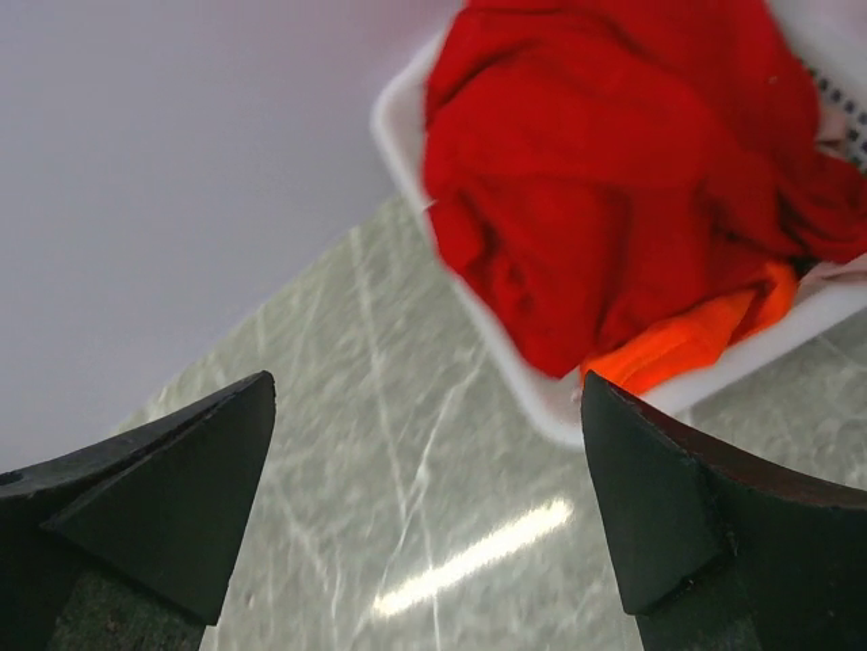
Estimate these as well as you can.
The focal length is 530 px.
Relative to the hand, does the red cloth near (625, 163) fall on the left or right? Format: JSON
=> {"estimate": "right"}
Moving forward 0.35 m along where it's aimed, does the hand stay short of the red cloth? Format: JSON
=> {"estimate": false}
